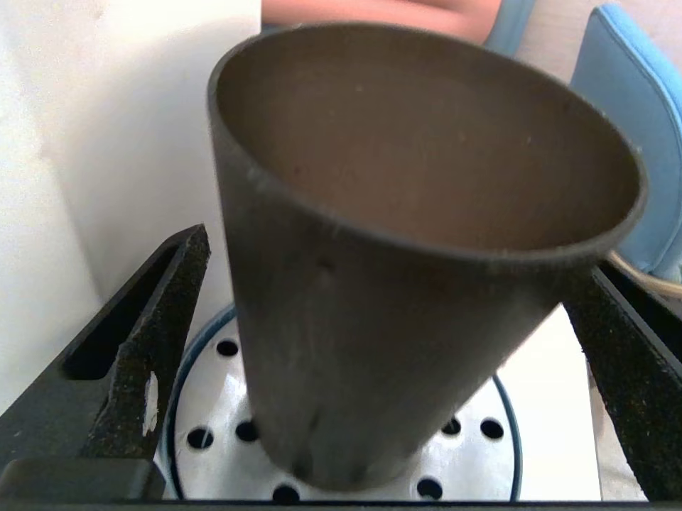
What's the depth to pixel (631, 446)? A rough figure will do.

The depth is 9 cm.

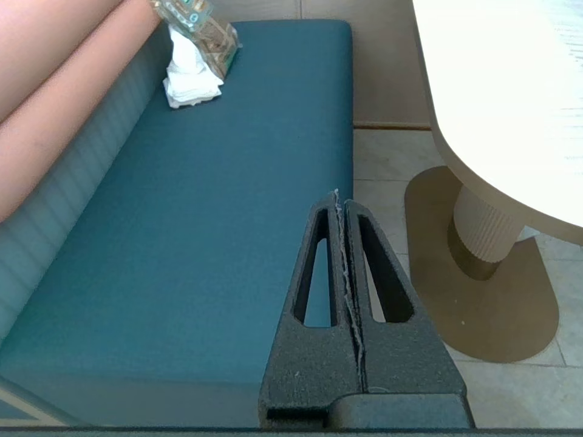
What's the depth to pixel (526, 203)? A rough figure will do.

The depth is 32 cm.

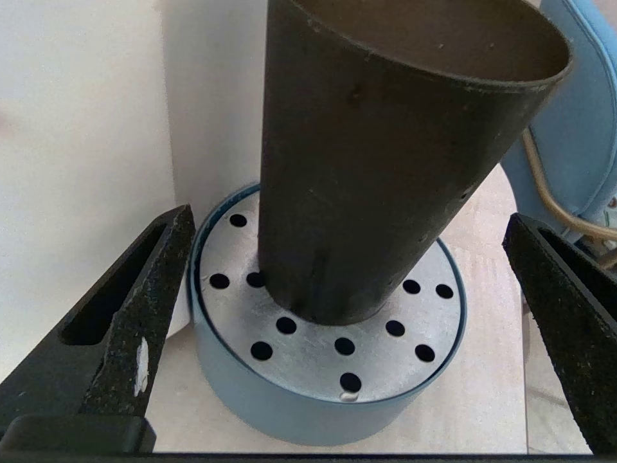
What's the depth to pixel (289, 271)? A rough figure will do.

The depth is 15 cm.

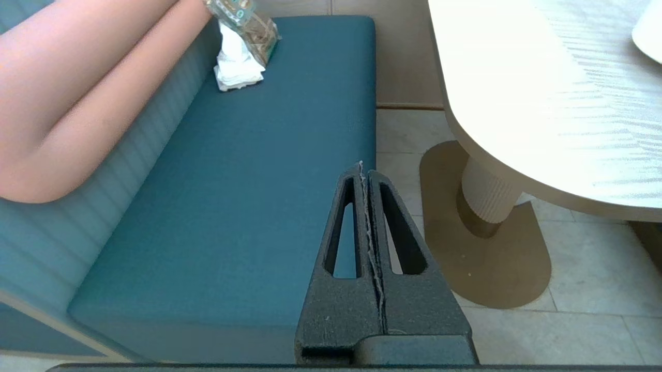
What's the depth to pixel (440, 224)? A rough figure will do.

The depth is 119 cm.

